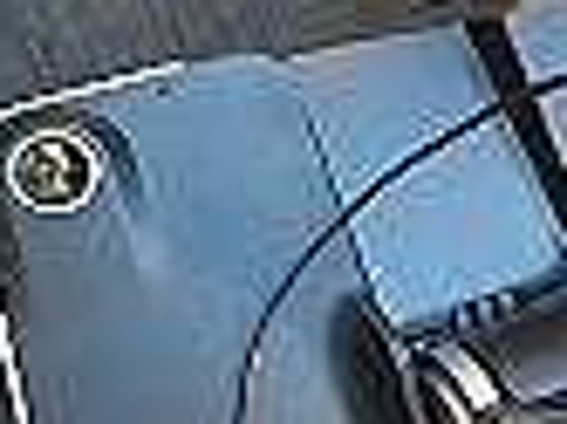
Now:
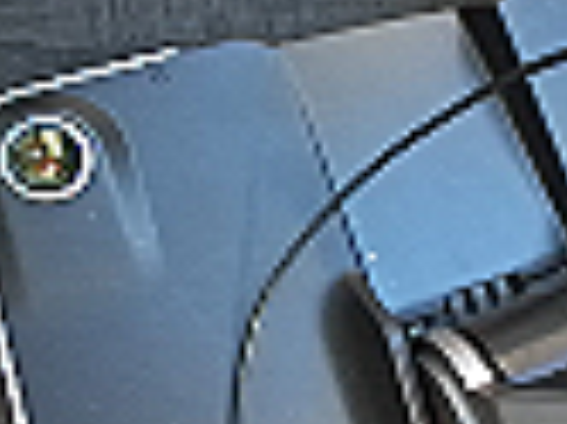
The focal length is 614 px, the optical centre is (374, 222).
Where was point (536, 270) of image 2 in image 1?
[542, 283]
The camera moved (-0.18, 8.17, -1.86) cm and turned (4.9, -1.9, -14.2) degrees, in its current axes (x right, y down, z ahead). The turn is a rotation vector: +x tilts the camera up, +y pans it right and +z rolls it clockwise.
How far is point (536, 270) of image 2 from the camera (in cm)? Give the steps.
Same point in image 1: (542, 283)
Lens distortion: small
Without the rotation = (542, 283) rotated by (-4.9, 1.9, 14.2) degrees = (539, 380)
Shift in y = 380 - 270 = 110 px
Pixels from centre = 380 - 222 = 158 px
Depth = (focal length × move down - pixels from centre × move ahead) / shift = (614 × 8.17 - 158 × (-1.86)) / 110 = (5016.38 - (-293.88)) / 110 = 5310.26 / 110 = 48.3 cm
